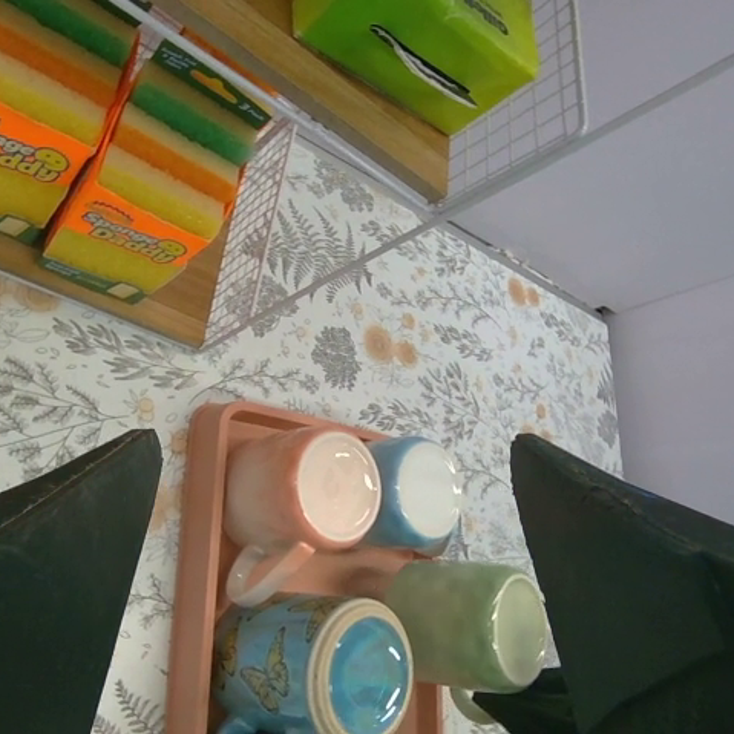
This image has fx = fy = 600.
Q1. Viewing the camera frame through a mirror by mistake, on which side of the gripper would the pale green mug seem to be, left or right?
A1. left

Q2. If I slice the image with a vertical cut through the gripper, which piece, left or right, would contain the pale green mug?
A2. right

